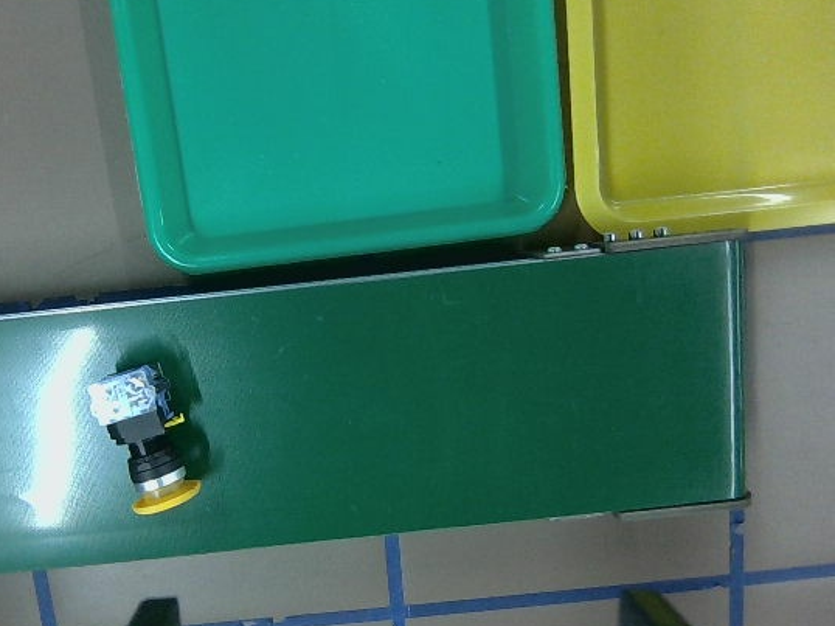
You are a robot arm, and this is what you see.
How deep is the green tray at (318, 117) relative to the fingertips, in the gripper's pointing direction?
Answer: 12.1 in
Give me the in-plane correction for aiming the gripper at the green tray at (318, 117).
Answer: 1.1 in to the left, 6.6 in up
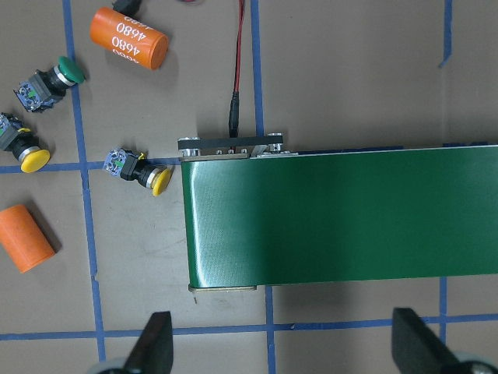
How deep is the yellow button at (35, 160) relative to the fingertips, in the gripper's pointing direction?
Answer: 12.0 in
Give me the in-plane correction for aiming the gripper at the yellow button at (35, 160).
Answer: 11.4 in to the left, 2.3 in up
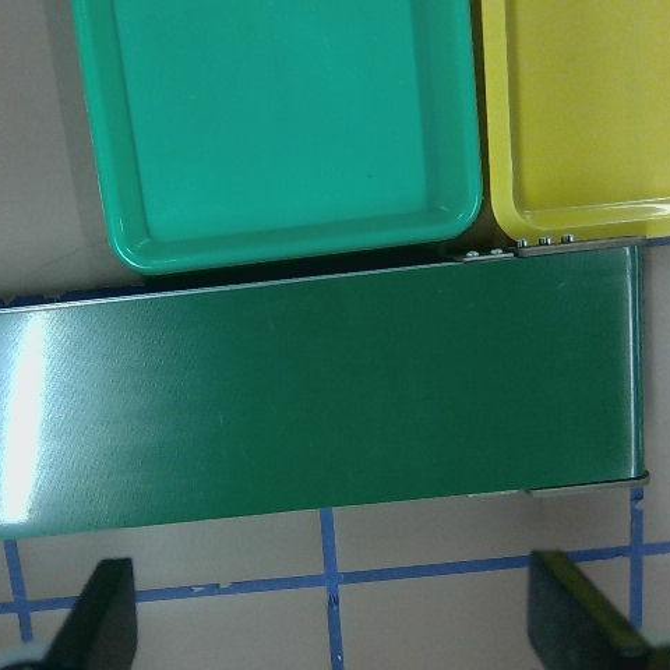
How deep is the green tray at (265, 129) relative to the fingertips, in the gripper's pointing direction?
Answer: 12.2 in
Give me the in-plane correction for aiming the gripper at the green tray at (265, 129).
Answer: 0.9 in to the left, 6.6 in up
